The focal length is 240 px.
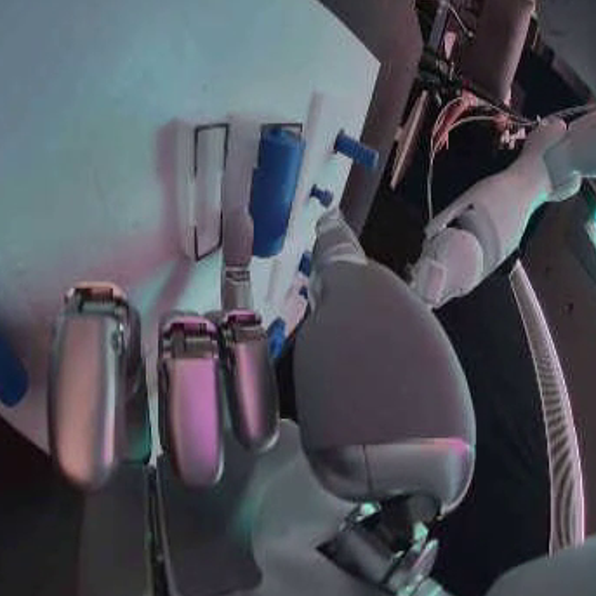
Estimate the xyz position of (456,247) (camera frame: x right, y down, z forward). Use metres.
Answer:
(0.231, -0.056, 0.299)

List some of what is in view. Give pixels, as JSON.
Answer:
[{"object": "board", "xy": [58, 99]}]

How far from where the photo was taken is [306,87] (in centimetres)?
14.0

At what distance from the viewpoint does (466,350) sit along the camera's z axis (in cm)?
127.7

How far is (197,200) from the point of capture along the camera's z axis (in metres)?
0.10

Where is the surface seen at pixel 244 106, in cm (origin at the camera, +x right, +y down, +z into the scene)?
(-2.7, -8.0, 10.5)

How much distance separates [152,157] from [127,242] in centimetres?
3.1

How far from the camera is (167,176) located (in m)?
0.09

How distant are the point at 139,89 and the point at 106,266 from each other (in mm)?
59

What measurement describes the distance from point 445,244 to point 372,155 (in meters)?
0.19

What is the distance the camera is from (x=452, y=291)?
313mm

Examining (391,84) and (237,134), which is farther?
(391,84)

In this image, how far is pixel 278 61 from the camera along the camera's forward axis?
0.11 m

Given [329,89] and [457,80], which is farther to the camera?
[457,80]

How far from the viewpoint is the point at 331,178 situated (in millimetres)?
248

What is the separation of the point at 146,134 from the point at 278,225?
80 millimetres

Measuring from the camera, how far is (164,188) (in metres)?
0.09

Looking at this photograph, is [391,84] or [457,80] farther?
[457,80]
